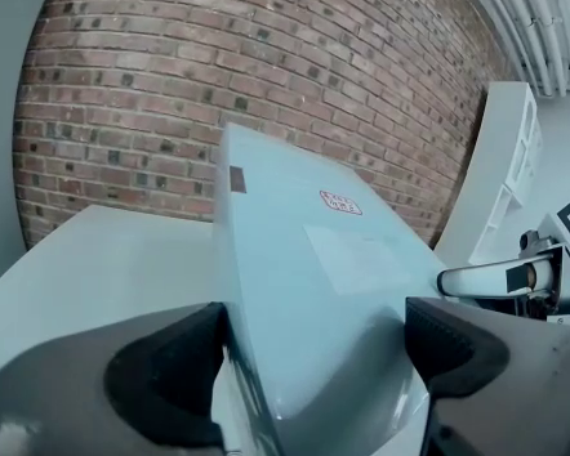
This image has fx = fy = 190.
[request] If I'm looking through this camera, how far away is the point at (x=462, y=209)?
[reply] 0.906 meters
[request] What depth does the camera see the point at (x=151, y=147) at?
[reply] 0.516 meters
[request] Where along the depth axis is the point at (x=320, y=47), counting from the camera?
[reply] 0.485 meters
